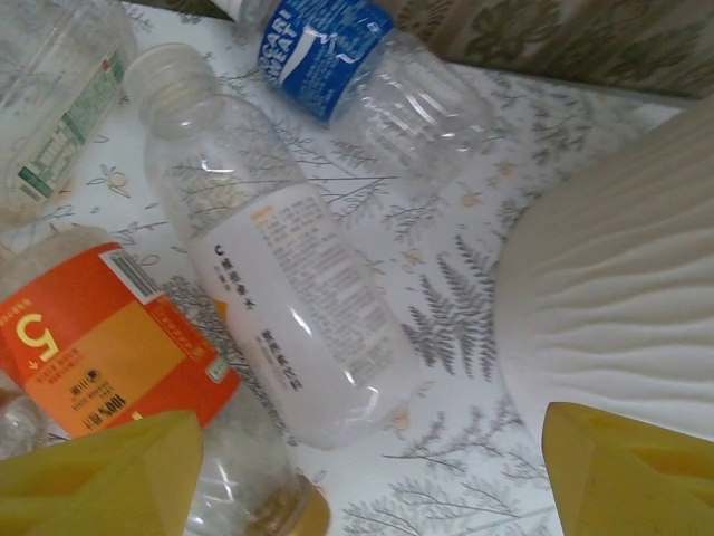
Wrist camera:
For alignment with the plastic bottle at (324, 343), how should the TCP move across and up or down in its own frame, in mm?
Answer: The gripper should go 16 mm to the left and 27 mm down.
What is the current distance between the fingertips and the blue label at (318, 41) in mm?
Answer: 182 mm away.
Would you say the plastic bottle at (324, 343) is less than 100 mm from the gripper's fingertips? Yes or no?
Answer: Yes.
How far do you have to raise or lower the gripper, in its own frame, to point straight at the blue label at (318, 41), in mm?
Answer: The up/down move of the end effector in its own frame that lines it up with the blue label at (318, 41) is 79 mm up.
